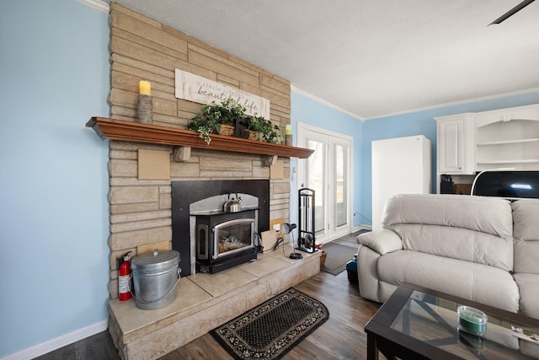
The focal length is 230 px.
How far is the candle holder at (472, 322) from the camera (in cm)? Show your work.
Endpoints: (472, 307), (472, 334)
Real size ≈ 14.0 cm
Apparent size = 334 - 307 = 27 px
Distance from the camera = focal length · real size / apparent size = 230 · 14.0 / 27 = 119.3 cm
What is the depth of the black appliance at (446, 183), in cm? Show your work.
Endpoints: (446, 174), (446, 194)
Real size ≈ 34.0 cm
Apparent size = 194 - 174 = 20 px
Distance from the camera = focal length · real size / apparent size = 230 · 34.0 / 20 = 391.0 cm
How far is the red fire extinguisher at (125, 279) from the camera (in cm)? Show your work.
Endpoints: (124, 253), (124, 300)
Real size ≈ 36.3 cm
Apparent size = 300 - 253 = 47 px
Distance from the camera = focal length · real size / apparent size = 230 · 36.3 / 47 = 177.6 cm
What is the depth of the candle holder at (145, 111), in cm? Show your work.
Endpoints: (145, 95), (145, 123)
Real size ≈ 22.5 cm
Apparent size = 123 - 95 = 28 px
Distance from the camera = focal length · real size / apparent size = 230 · 22.5 / 28 = 184.8 cm
